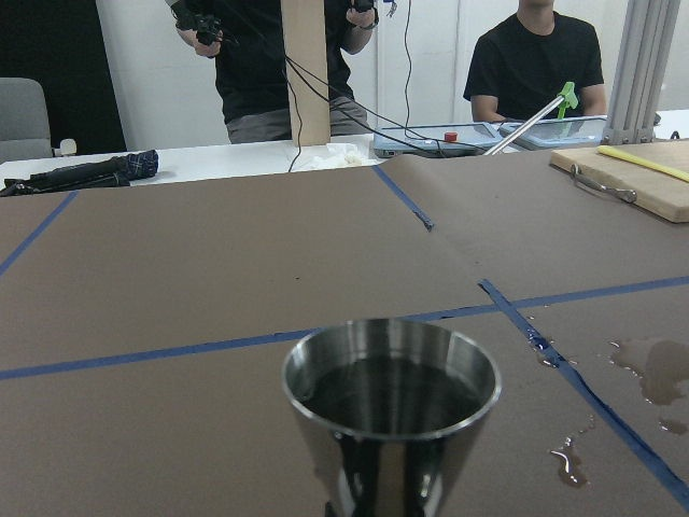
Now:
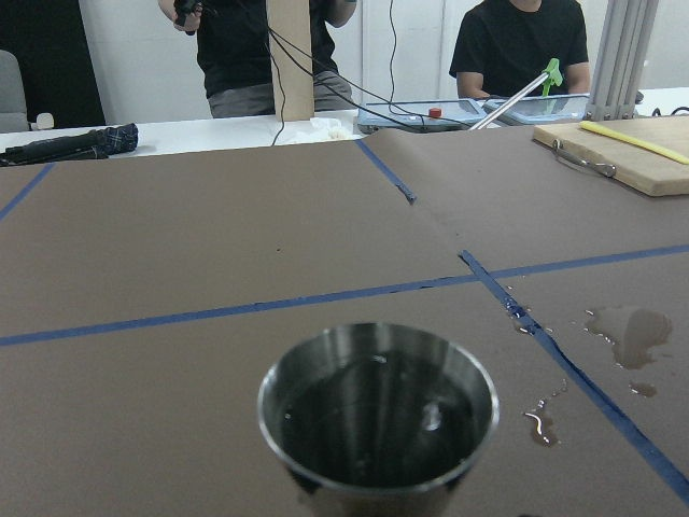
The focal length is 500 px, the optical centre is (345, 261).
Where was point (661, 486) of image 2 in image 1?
out of view
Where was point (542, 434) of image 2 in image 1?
[569, 474]
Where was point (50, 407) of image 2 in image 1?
[72, 440]
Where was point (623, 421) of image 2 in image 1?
[654, 461]
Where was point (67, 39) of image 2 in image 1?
[90, 67]
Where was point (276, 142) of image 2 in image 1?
[293, 167]
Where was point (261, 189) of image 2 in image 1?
[279, 216]
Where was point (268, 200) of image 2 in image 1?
[287, 228]
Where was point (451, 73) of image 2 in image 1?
[465, 97]
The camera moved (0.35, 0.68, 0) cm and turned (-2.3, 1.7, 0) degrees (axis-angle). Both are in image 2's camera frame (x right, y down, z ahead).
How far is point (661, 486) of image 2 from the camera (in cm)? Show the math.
In image 1: out of view, so can't triangulate
Depth by eye ≈ 21.5 cm
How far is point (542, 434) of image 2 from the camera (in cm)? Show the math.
In image 1: (569, 474)
Lens distortion: small
Corrected for the turn = (569, 474) rotated by (2.3, -1.7, 0) degrees = (548, 448)
Parallax in y = 448 − 434 = 14 px
Pixels from centre = 448 − 261 = 187 px
Depth = (focal length × move down − pixels from centre × move ahead) ÷ parallax = (500 × 0.68 − 187 × 0) ÷ 14 = (340 − 0) ÷ 14 = 340 ÷ 14 = 24.3 cm
